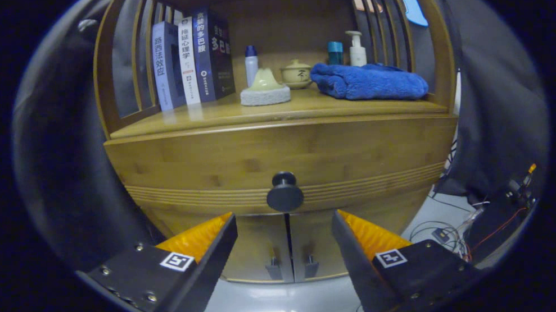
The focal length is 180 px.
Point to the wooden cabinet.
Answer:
(428, 83)

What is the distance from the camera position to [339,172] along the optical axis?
0.685 ft

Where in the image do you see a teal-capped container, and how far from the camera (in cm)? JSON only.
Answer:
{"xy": [335, 53], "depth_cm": 37.6}

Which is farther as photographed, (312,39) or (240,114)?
(312,39)

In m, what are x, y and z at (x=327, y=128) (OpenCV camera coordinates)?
(0.050, -0.031, 0.180)

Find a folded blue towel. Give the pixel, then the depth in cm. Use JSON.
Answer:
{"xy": [368, 82], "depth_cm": 21.0}

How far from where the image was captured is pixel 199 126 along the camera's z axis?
0.638 ft

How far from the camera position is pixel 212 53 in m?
0.320

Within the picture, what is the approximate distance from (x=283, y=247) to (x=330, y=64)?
0.496 m

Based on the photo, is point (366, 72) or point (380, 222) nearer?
point (366, 72)

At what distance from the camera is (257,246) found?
304 millimetres

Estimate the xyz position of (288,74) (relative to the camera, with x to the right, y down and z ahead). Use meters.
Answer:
(0.023, -0.213, 0.385)

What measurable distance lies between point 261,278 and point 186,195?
432 mm

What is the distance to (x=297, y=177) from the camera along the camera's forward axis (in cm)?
21.1

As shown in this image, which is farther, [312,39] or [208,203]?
[312,39]

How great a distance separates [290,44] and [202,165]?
46.3cm

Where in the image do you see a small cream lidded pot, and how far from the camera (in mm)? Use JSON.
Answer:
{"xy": [295, 74], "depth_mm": 378}

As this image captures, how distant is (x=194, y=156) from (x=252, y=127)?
0.079 meters

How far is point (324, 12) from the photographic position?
1.235ft

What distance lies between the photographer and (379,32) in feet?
0.956

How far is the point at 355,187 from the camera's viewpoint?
0.222 m

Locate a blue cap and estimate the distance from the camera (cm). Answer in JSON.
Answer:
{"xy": [251, 51], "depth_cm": 37.0}

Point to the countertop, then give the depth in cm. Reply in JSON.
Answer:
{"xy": [213, 116], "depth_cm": 20.9}
